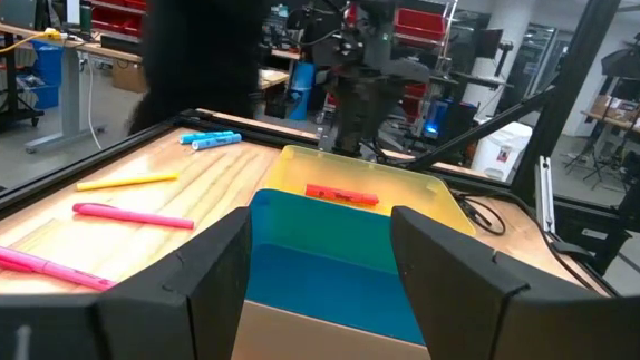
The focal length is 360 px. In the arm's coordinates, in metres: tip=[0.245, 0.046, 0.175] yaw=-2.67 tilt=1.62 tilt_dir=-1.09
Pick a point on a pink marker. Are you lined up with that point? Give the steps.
Pink marker: at (5, 258)
Where the gripper would land, going straight down: below the image
Error right in the image ~ -0.238 m
Error up in the image ~ 0.180 m
Image right, in the arm's axes = (cos(yaw), sin(yaw)) = (cos(-2.67), sin(-2.67)) = (-0.891, -0.454)
Image up, in the arm's axes = (-sin(yaw), cos(yaw)) = (0.454, -0.891)
Move = error right * image right + error up * image up = -0.238 * (-0.891, -0.454) + 0.180 * (0.454, -0.891) = (0.294, -0.052) m
Target = tip + move = (0.245, 0.046) + (0.294, -0.052) = (0.539, -0.006) m
Distance to move = sqrt(0.294**2 + (-0.052)**2) = 0.299 m
Lined up (within 0.02 m)? 0.299 >= 0.02, so no
